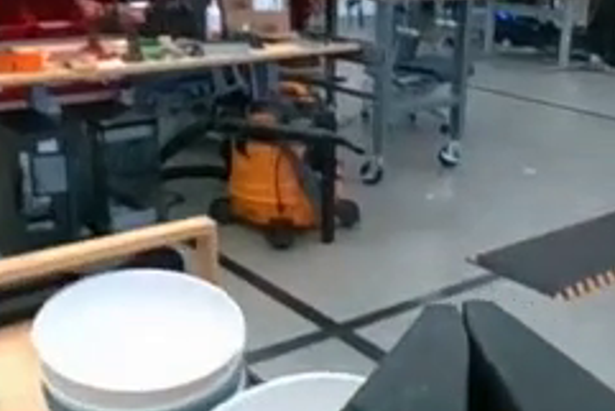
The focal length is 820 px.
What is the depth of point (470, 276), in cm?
291.3
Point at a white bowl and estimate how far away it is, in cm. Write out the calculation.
Pixel: (141, 330)
Opposite edges: (34, 340), (243, 340)
Apparent size = 243 - 34 = 209 px
True size ~ 14.7 cm
Depth = focal length * true size / apparent size = 820 * 14.7 / 209 = 57.7 cm
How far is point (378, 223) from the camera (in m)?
3.357
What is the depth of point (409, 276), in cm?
290.2
